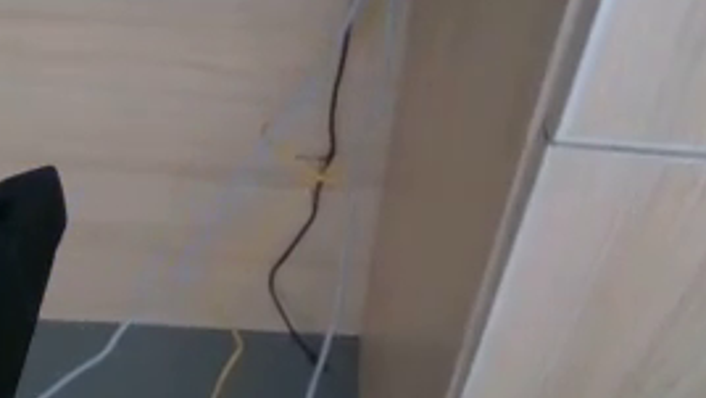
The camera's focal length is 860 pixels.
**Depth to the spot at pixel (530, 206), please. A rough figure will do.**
Close to 37cm.

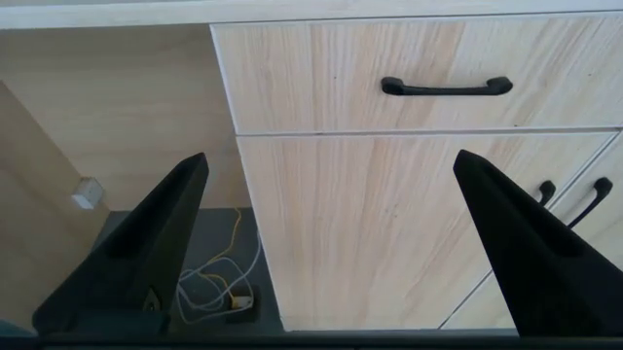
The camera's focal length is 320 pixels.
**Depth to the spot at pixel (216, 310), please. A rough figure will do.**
Close to 110cm.

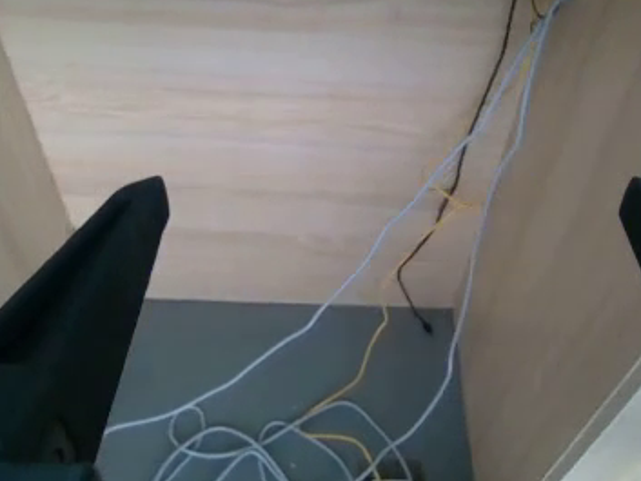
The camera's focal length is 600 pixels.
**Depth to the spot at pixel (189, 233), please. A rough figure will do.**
Close to 116cm.

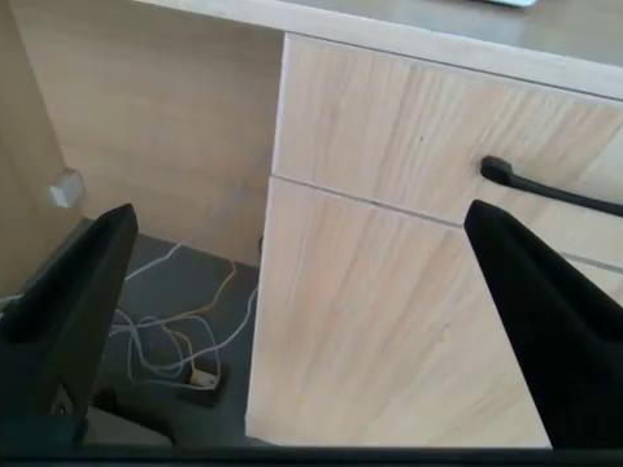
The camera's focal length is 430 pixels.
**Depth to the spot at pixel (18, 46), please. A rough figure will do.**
Close to 94cm.

